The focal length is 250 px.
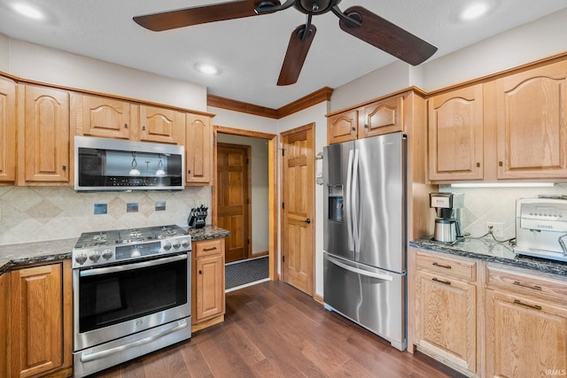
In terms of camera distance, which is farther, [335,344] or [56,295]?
[335,344]

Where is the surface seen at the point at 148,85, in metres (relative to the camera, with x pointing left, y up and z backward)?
(1.40, 1.08, -2.55)

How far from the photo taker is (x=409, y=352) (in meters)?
2.11

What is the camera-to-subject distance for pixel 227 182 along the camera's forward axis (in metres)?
4.65

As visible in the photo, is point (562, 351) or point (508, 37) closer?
point (562, 351)

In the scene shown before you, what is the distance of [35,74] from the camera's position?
205cm

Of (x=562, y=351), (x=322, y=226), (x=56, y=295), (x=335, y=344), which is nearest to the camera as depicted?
(x=562, y=351)

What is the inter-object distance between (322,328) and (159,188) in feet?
7.03

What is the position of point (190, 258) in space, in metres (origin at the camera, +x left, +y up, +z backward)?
(0.87, -0.64, -2.29)

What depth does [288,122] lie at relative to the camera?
3.60 metres

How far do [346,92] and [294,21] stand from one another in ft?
4.09

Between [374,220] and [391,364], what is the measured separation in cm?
116

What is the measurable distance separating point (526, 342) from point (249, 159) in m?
4.27

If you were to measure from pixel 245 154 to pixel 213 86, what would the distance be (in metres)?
2.03

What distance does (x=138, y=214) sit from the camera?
102 inches

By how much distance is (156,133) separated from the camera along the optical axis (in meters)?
2.47

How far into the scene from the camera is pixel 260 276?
395cm

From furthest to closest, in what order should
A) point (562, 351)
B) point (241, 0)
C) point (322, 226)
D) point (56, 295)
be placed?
point (322, 226) > point (56, 295) > point (562, 351) > point (241, 0)

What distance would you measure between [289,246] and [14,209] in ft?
9.44

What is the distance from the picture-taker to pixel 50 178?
2002 millimetres

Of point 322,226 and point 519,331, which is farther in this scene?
point 322,226

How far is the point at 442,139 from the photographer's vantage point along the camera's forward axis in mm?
2160

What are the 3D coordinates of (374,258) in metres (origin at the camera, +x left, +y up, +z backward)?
(-0.85, -0.66, -2.30)
